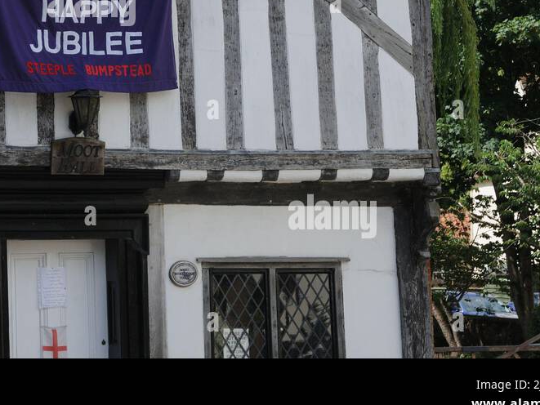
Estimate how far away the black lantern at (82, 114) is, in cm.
1091.4
